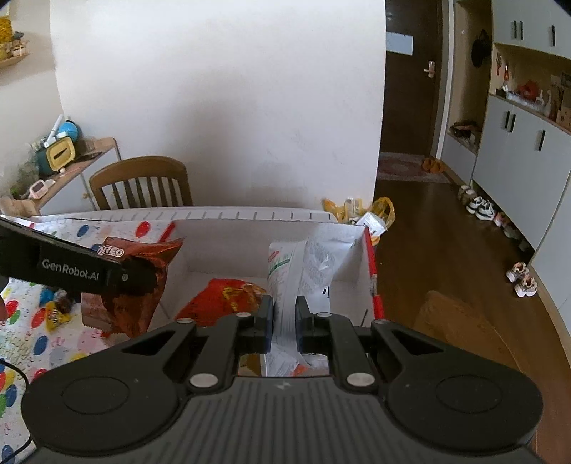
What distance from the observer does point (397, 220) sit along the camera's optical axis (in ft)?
5.857

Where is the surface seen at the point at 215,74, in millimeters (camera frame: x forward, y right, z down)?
(928, -276, -676)

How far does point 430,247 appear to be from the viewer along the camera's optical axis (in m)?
1.534

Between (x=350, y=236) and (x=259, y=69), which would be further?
(x=259, y=69)

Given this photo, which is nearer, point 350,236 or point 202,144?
point 350,236

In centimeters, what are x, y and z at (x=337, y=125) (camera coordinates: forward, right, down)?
(105.2, 23.3, -48.2)

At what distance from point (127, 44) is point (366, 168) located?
4.155 feet

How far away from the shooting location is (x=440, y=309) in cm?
33.7

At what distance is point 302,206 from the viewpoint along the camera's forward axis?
1323 mm

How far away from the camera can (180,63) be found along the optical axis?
2.920ft

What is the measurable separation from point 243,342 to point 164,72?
122.3 centimetres

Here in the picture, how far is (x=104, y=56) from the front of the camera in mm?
820

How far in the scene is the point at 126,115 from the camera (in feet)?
3.372

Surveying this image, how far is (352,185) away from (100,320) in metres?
1.220

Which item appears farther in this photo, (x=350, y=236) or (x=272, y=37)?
(x=272, y=37)

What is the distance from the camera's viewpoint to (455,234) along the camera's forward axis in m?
1.611

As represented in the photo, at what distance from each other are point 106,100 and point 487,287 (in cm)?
231.4

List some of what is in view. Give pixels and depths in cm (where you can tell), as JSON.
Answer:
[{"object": "white snack bag", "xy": [303, 264]}, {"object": "red snack packet", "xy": [221, 296], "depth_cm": 31.3}]
